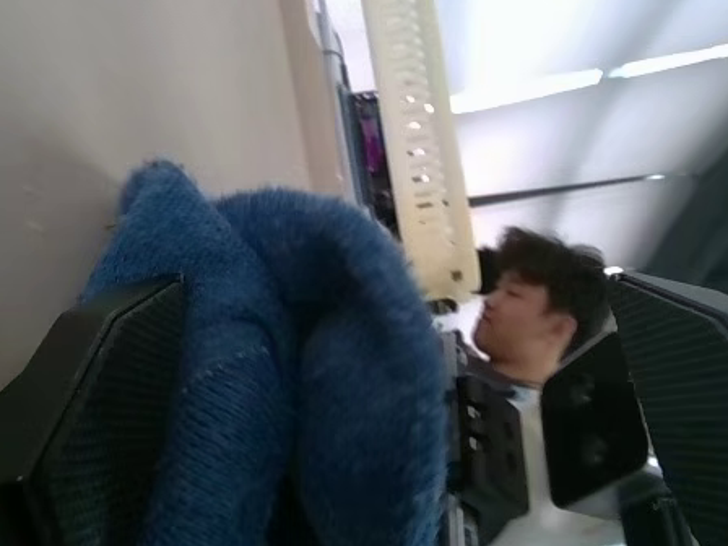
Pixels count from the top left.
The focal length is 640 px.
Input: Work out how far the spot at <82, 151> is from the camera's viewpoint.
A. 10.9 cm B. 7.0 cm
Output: A. 10.9 cm
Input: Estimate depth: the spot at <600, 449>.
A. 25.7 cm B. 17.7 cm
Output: B. 17.7 cm
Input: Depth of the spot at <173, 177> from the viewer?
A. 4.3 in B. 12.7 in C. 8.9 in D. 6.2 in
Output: A. 4.3 in
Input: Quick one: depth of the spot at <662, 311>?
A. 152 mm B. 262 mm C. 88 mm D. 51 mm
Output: C. 88 mm
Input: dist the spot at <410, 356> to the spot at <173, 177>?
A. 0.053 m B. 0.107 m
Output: A. 0.053 m
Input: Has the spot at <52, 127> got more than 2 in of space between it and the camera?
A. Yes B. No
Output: A. Yes
